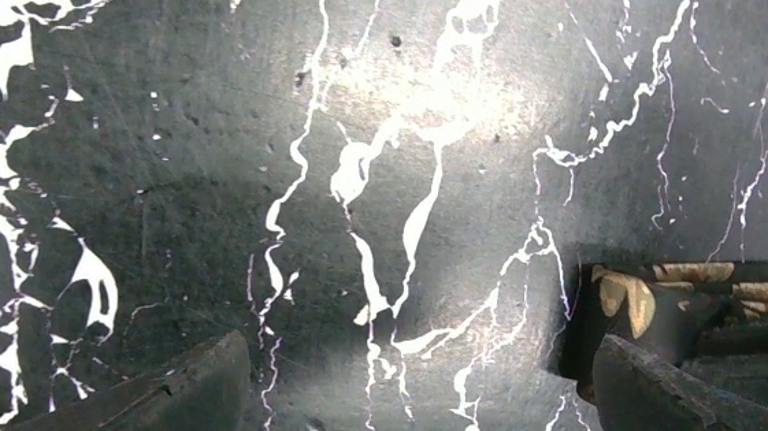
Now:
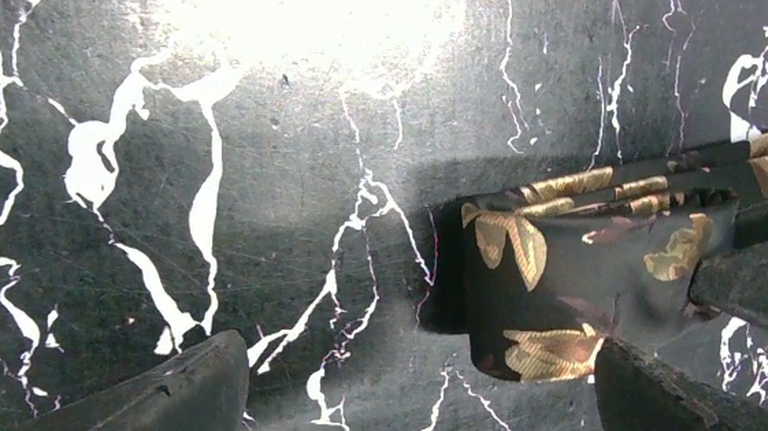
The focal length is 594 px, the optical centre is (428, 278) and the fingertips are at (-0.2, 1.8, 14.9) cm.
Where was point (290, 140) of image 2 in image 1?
[490, 183]
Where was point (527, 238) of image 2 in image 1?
[642, 298]
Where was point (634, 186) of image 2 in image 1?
[750, 287]
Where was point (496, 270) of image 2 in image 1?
[611, 318]
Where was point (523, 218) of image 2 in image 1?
[643, 282]
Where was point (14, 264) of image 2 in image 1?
[282, 232]
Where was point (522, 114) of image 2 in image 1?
[667, 197]
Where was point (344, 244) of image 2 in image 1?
[509, 271]
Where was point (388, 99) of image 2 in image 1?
[567, 166]
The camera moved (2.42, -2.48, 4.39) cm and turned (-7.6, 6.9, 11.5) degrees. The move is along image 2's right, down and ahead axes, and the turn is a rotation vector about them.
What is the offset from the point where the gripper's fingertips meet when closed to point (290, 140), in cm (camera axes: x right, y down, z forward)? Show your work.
Same point in image 1: (490, 183)
Lens distortion: small
With the camera's turn undone = (490, 183) rotated by (7.6, -6.9, -11.5) degrees = (391, 97)
Disparity in x = 391 - 290 = 101 px
Pixels from centre = 391 - 428 = -37 px
Depth = (focal length · move right - pixels from centre · move ahead) / disparity = (594 · 2.42 - (-37) · 4.39) / 101 = (1437.48 - (-162.43)) / 101 = 1599.91 / 101 = 15.8 cm
Right of the camera = (x - centre x) · depth / focal length = (290 - 428) · 15.8 / 594 = -3.7 cm
Down from the camera = (y - centre y) · depth / focal length = (140 - 278) · 15.8 / 594 = -3.7 cm
From the fingertips = (right, down, depth) - fingertips = (-3.7, -3.7, 15.8) - (-0.2, 1.8, 14.9) = (-3.5, -5.5, 0.9) cm
If I closed now, would that point be between the fingertips? no
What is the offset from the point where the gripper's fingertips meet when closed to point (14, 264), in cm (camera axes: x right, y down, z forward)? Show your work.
Same point in image 1: (282, 232)
Lens distortion: small
With the camera's turn undone = (282, 232) rotated by (7.6, -6.9, -11.5) degrees = (186, 188)
Disparity in x = 186 - 14 = 172 px
Pixels from centre = 186 - 428 = -242 px
Depth = (focal length · move right - pixels from centre · move ahead) / disparity = (594 · 2.42 - (-242) · 4.39) / 172 = (1437.48 - (-1062.38)) / 172 = 2499.86 / 172 = 14.5 cm
Right of the camera ≈ -10.3 cm
Down from the camera ≈ -0.3 cm
From the fingertips = (right, down, depth) - fingertips = (-10.3, -0.3, 14.5) - (-0.2, 1.8, 14.9) = (-10.1, -2.1, -0.4) cm
If I closed now, would that point be between the fingertips? no
